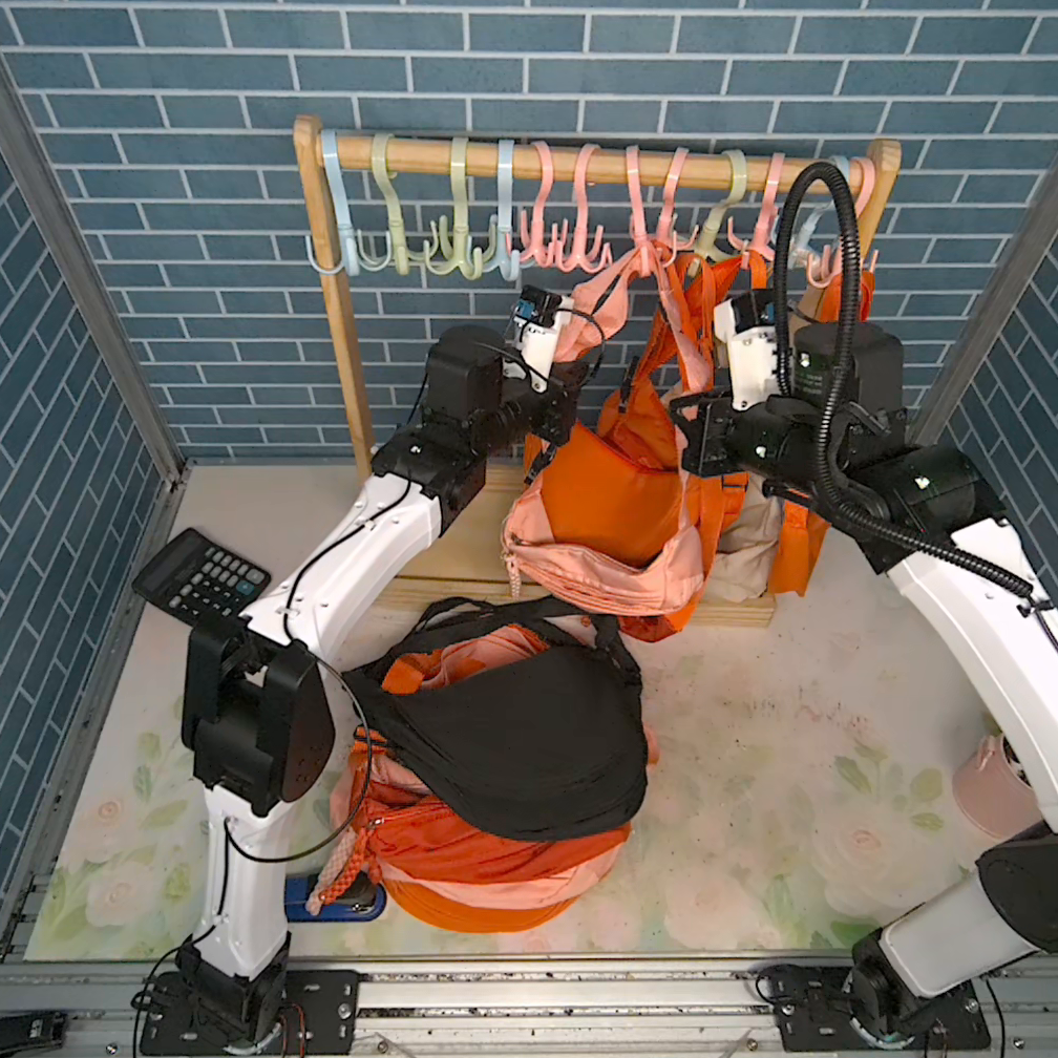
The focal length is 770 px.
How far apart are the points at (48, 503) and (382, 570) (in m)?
0.582
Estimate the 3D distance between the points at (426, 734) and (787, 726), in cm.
47.0
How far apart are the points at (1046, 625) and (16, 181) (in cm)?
108.2
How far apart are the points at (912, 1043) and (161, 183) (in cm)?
121.6
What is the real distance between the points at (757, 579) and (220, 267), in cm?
79.2
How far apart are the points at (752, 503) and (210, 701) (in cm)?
66.2
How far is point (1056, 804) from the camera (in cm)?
44.5
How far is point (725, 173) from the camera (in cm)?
68.8
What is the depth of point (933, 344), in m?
1.113
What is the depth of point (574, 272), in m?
0.763
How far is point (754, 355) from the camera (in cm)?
61.0
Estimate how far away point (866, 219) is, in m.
0.706
